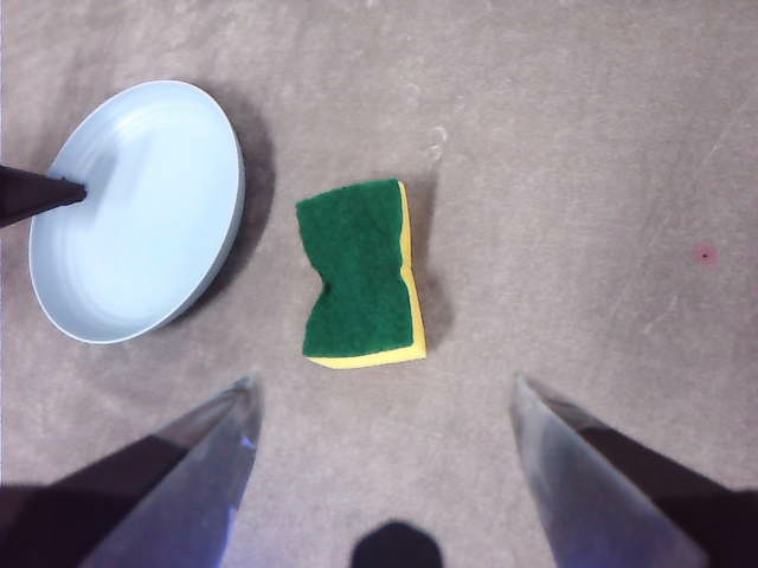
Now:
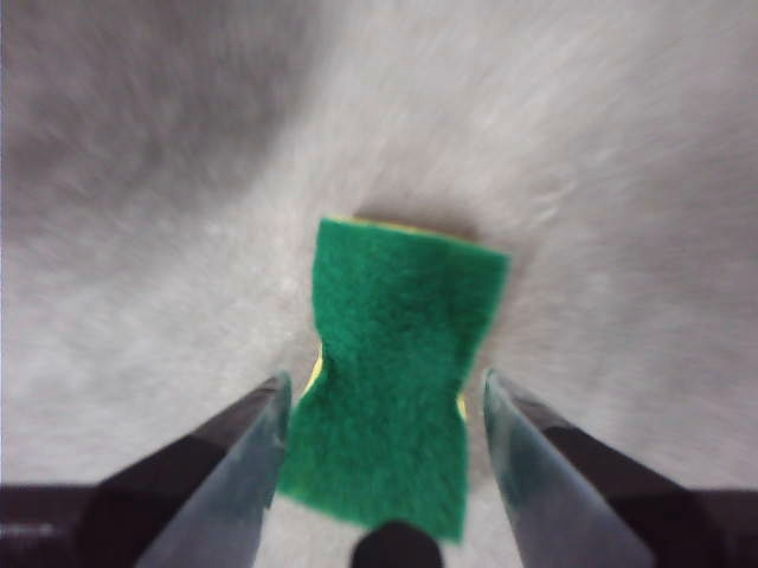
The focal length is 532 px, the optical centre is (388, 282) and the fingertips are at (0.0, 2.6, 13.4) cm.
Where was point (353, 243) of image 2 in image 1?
[315, 207]
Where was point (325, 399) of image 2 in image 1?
[324, 301]
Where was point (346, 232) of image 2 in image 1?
[310, 204]
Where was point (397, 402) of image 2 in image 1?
[362, 283]
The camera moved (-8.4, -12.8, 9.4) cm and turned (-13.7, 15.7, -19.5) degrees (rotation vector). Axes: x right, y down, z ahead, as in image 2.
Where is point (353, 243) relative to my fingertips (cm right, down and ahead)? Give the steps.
In image 1: (315, 207)
Lens distortion: small
Corrected for the turn = (315, 207) rotated by (13.7, -15.7, 19.5) degrees = (206, 10)
Disparity in y = 10 - 243 = -233 px
Pixels from centre = 10 - 282 = -272 px
Depth = (focal length * move down - pixels from centre * move ahead) / disparity = (532 * (-12.8) - (-272) * 9.4) / (-233) = (-6809.6 - (-2556.8)) / (-233) = -4252.8 / (-233) = 18.3 cm
Right of the camera = (x - centre x) * depth / focal length = (353 - 388) * 18.3 / 532 = -1.2 cm
Down from the camera = (y - centre y) * depth / focal length = (243 - 282) * 18.3 / 532 = -1.3 cm
Offset = (right, down, depth) - fingertips = (-1.2, -1.3, 18.3) - (0.0, 2.6, 13.4) = (-1.2, -3.9, 4.9) cm
Is that point where the fingertips would close? no
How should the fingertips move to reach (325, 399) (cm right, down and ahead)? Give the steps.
In image 1: (324, 301)
Lens distortion: small
Corrected for the turn = (324, 301) rotated by (13.7, -15.7, 19.5) degrees = (185, 119)
Disparity in y = 119 - 399 = -280 px
Pixels from centre = 119 - 282 = -163 px
Depth = (focal length * move down - pixels from centre * move ahead) / disparity = (532 * (-12.8) - (-163) * 9.4) / (-280) = (-6809.6 - (-1532.2)) / (-280) = -5277.4 / (-280) = 18.8 cm
Right of the camera = (x - centre x) * depth / focal length = (325 - 388) * 18.8 / 532 = -2.2 cm
Down from the camera = (y - centre y) * depth / focal length = (399 - 282) * 18.8 / 532 = 4.1 cm
Offset = (right, down, depth) - fingertips = (-2.2, 4.1, 18.8) - (0.0, 2.6, 13.4) = (-2.2, 1.5, 5.4) cm
Is that point where the fingertips would close? no
